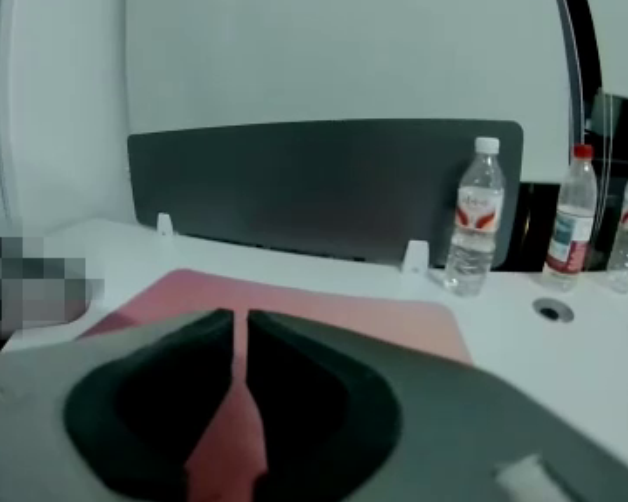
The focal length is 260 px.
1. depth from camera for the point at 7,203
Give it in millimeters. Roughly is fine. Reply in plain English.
Looks like 386 millimetres.
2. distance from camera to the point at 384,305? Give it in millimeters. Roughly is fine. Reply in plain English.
Depth: 392 millimetres.
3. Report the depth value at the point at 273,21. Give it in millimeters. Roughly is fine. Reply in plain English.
It's about 490 millimetres away.
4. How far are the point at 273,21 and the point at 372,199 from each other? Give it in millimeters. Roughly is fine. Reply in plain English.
About 506 millimetres.
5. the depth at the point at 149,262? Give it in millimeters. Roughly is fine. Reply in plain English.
Estimated at 449 millimetres.
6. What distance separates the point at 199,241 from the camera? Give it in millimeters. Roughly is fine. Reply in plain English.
Estimated at 558 millimetres.
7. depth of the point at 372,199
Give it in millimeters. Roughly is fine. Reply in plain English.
Depth: 443 millimetres.
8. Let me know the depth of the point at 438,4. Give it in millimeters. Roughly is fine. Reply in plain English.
I'd estimate 429 millimetres.
